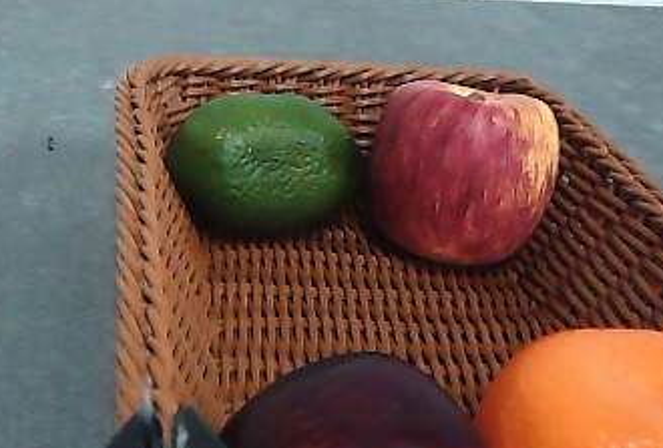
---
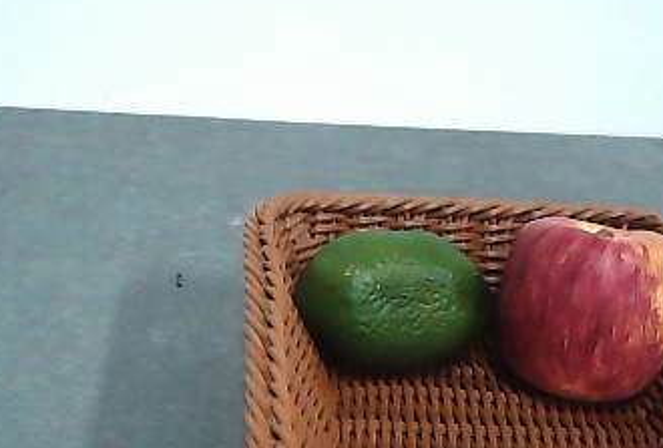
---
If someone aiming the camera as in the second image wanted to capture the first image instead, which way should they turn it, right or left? right
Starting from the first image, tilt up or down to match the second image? up
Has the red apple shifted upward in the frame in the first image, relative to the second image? yes
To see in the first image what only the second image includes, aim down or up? up
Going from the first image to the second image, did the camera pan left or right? left
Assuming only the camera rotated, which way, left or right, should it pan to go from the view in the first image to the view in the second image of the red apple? left
